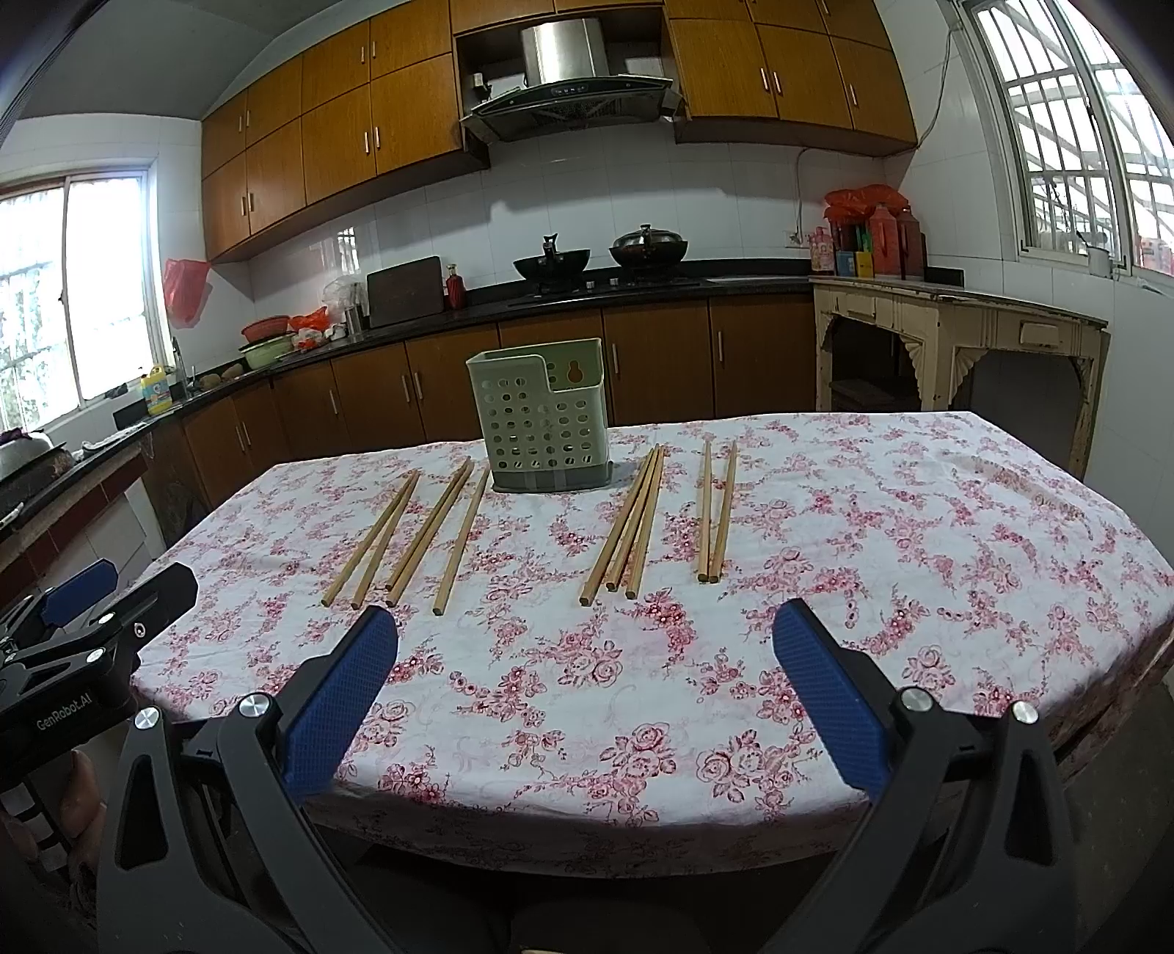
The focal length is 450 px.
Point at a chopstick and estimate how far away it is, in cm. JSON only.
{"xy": [462, 538], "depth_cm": 40.1}
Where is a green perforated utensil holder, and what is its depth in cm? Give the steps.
Pixel: (540, 395)
Edges: (481, 425), (606, 411)
Apparent size = √((606 - 481)² + (425 - 411)²) = 126 px
True size ≈ 12.8 cm
Distance from the camera = focal length × true size / apparent size = 450 × 12.8 / 126 = 45.7 cm
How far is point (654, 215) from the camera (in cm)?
183.8
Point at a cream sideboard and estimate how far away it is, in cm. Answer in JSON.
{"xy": [947, 329], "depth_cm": 69.3}
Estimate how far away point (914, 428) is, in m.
0.52
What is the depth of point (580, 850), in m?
0.17
